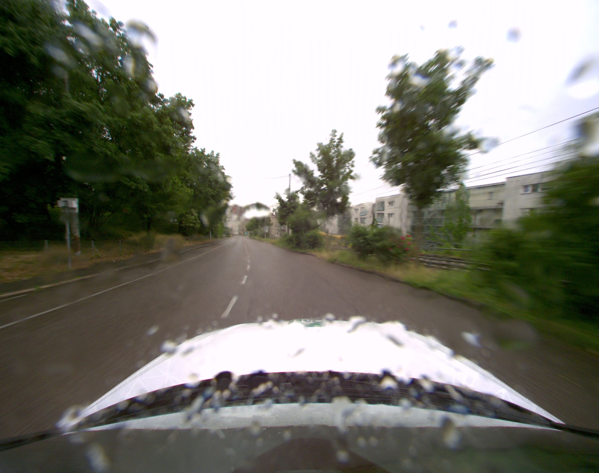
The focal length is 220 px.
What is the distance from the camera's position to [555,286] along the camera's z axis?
144 inches

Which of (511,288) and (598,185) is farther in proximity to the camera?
(511,288)

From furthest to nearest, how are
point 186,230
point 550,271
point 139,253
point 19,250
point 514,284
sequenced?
point 186,230 > point 139,253 > point 19,250 > point 514,284 > point 550,271

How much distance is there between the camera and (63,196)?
10.5 m

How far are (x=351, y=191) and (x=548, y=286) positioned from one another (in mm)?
11164

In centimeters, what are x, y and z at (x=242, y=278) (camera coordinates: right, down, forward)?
(-227, 157, 826)

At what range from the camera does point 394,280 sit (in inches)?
282

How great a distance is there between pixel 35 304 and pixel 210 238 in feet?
144

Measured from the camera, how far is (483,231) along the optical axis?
562cm

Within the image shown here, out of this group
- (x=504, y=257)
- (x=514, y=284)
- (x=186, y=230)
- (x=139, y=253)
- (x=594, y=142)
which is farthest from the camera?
(x=186, y=230)

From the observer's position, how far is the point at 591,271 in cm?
303

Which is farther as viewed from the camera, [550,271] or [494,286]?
[494,286]

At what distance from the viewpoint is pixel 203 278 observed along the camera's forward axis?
331 inches

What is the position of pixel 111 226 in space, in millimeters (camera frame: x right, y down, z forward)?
(-19154, -861, 22327)

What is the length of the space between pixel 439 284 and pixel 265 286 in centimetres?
475

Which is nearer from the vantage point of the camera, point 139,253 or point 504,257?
point 504,257

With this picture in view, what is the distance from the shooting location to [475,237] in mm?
5754

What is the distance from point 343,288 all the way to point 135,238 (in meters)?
22.7

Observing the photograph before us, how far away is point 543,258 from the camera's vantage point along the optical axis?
3422 mm

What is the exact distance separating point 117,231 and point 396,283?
81.9 ft

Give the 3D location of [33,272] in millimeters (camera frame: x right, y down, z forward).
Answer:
(-10401, 1408, 8627)

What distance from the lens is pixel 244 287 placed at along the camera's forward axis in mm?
6737

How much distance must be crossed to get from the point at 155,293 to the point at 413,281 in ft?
24.0
